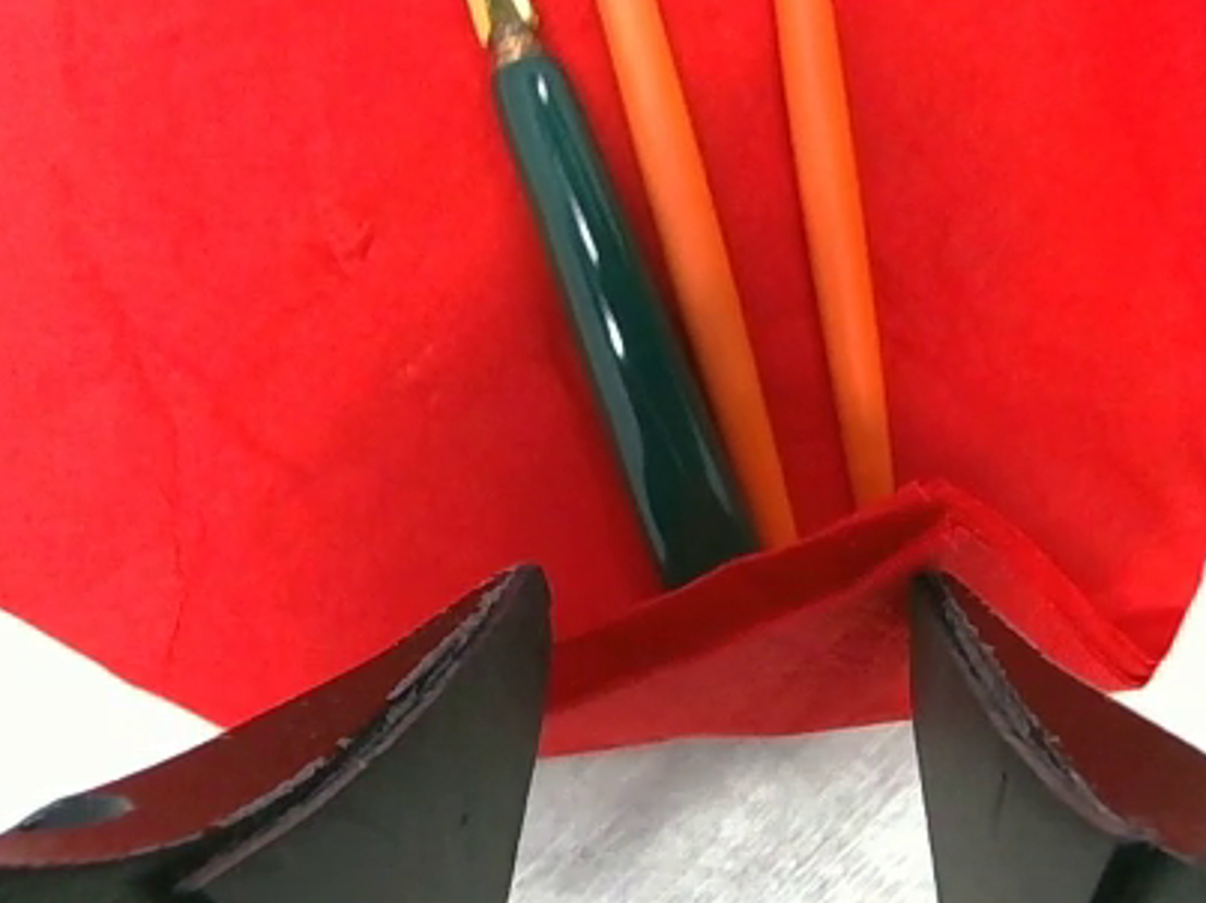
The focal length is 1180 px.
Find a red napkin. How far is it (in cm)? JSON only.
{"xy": [201, 372], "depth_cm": 15.7}
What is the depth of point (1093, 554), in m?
0.187
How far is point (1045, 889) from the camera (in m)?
0.077
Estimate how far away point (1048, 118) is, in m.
0.176
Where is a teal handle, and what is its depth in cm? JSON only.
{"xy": [674, 461], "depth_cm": 16.2}
